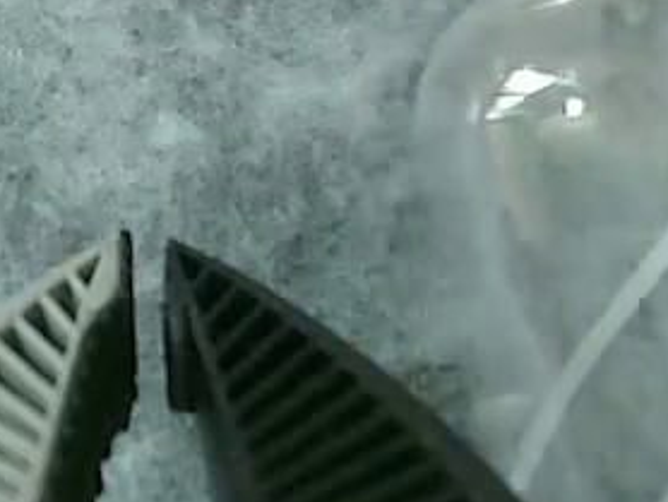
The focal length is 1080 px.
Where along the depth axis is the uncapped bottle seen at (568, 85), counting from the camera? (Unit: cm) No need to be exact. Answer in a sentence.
Looking through the camera, the uncapped bottle seen at (568, 85) is about 16 cm away.
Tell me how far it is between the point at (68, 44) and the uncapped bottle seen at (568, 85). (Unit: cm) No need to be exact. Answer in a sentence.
The actual distance between the point at (68, 44) and the uncapped bottle seen at (568, 85) is close to 7 cm.
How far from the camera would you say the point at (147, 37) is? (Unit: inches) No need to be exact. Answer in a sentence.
The point at (147, 37) lies at roughly 6 in from the camera.
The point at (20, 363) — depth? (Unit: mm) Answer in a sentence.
The point at (20, 363) is at a depth of 105 mm.
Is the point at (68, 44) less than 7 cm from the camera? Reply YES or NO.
NO
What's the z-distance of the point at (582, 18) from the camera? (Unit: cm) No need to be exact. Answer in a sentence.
Seen from the camera, the point at (582, 18) lies at a depth of 16 cm.
